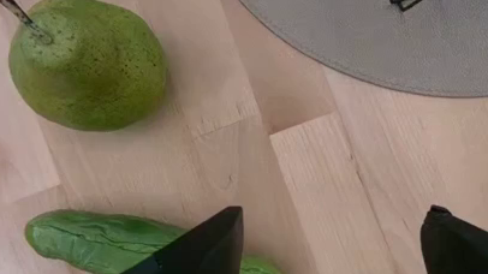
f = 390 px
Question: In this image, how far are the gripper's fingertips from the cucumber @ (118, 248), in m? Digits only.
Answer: 0.152

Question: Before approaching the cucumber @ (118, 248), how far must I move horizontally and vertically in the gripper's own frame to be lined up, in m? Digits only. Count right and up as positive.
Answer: -0.107, -0.064

